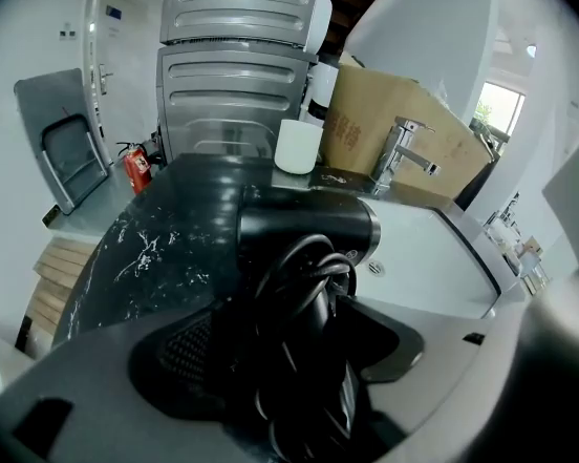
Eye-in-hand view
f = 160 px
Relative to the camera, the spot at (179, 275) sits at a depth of 0.12 m.
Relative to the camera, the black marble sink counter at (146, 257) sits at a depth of 0.12 m.
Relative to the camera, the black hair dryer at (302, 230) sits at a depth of 0.12 m.
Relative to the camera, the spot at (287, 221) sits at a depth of 0.11 m.
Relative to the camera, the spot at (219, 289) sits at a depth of 0.12 m.
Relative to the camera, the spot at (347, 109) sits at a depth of 0.48 m.
